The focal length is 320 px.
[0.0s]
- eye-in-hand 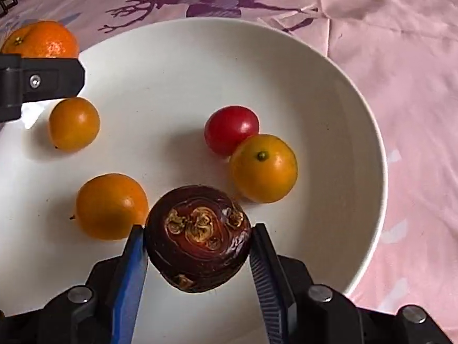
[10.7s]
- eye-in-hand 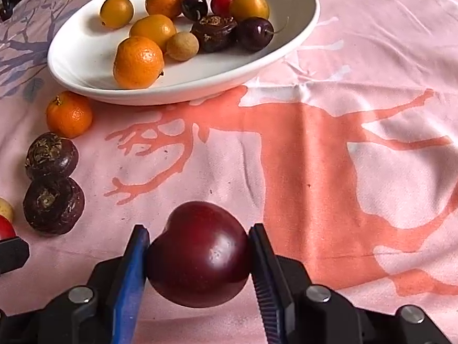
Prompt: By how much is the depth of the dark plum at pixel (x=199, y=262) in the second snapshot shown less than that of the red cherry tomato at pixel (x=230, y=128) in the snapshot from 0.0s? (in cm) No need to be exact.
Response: 8 cm.

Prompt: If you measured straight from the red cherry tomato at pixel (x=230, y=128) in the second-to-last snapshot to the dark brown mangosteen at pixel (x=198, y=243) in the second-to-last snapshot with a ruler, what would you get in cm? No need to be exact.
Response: Roughly 9 cm.

